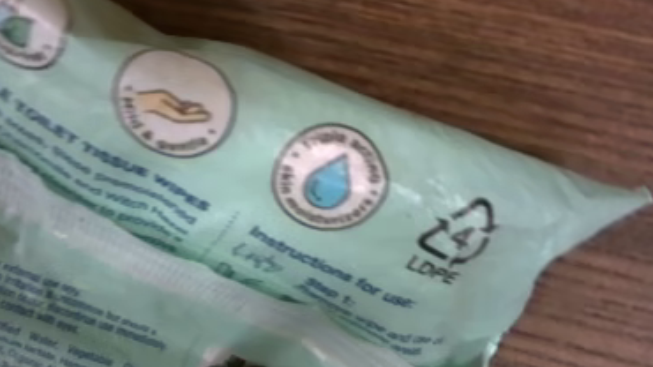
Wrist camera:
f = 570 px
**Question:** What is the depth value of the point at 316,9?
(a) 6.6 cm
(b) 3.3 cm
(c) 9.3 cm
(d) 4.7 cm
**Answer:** c

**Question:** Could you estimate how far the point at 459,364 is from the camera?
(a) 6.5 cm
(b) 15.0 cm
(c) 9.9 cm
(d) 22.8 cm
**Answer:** c

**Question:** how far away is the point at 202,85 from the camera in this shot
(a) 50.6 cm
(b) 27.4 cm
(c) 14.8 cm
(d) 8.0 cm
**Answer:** d

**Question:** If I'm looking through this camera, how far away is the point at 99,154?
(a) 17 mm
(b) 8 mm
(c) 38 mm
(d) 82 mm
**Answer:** d

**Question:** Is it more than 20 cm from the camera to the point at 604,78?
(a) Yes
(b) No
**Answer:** b

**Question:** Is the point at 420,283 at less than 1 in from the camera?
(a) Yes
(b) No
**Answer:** b

